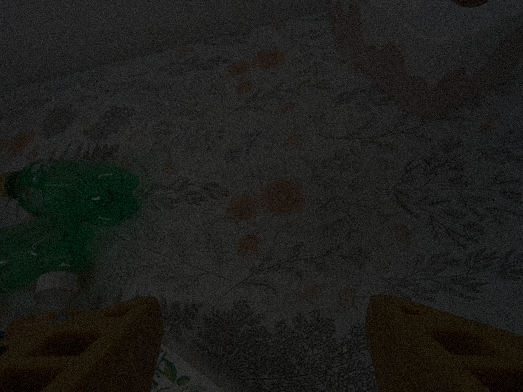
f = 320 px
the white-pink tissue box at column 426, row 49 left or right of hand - right
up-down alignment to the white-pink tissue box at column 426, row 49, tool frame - 64 millimetres up
